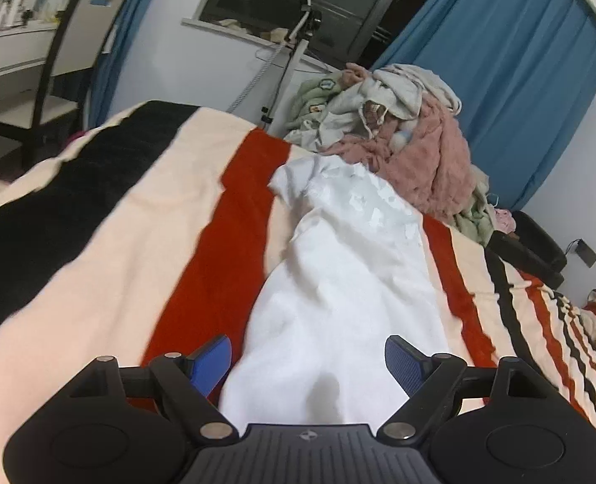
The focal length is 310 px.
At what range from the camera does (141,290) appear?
0.217 m

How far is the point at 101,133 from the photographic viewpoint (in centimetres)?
32.1

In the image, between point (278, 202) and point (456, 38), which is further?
point (456, 38)

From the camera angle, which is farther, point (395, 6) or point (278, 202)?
point (395, 6)

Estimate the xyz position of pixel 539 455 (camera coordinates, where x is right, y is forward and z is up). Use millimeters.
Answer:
(49, 37, -43)

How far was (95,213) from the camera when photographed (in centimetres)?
24.2

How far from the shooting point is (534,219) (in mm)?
1661

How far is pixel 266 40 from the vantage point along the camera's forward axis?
4.464ft

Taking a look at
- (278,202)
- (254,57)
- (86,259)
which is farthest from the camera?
(254,57)

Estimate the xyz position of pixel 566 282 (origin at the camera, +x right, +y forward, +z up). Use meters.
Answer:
(1.534, 1.283, -0.197)

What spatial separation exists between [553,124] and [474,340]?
1.987 meters

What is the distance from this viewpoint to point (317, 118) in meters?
1.244

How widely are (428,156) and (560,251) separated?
3.643ft

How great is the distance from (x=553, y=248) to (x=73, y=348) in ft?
6.651

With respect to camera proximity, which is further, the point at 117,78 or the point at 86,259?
the point at 117,78

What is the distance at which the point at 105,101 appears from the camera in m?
1.371

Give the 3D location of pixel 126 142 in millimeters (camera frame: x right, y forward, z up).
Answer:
(-220, 343, 131)

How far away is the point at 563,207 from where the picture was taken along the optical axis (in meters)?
1.438

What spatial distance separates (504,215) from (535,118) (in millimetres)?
727

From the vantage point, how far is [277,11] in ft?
4.414

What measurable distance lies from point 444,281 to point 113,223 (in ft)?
1.625

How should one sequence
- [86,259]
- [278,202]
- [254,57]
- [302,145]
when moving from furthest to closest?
1. [254,57]
2. [302,145]
3. [278,202]
4. [86,259]

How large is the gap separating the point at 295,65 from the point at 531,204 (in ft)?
5.815
